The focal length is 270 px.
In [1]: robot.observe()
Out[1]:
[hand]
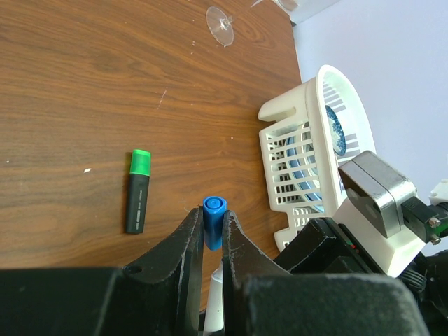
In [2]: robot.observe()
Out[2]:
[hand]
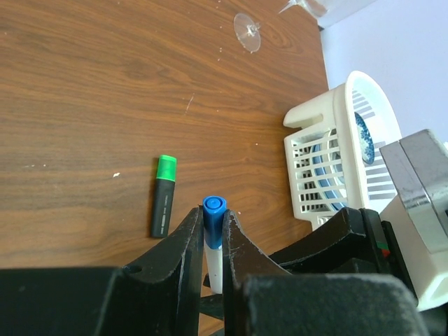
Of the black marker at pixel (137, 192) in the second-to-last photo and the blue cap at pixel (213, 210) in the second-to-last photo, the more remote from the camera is the black marker.
